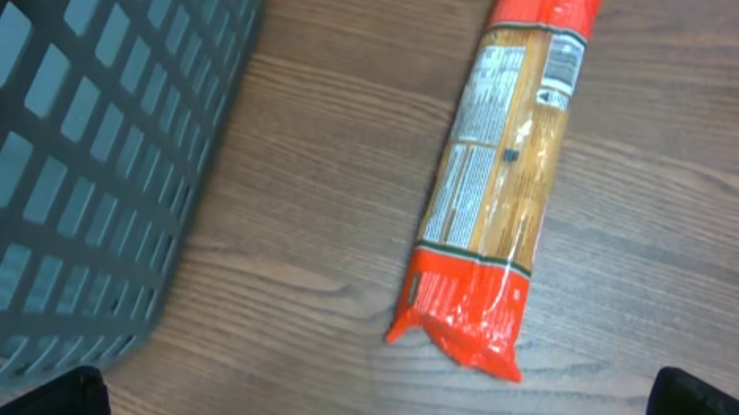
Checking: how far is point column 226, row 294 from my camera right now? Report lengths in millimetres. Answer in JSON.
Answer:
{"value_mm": 372}
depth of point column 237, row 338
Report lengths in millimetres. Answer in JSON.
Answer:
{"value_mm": 362}
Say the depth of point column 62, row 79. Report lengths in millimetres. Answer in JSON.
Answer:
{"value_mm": 192}
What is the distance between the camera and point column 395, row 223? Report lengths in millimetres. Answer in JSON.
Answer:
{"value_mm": 379}
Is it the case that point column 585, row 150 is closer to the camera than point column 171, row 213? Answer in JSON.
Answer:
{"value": false}
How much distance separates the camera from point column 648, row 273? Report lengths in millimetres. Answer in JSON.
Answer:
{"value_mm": 357}
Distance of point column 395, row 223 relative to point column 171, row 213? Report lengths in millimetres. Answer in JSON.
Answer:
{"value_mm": 155}
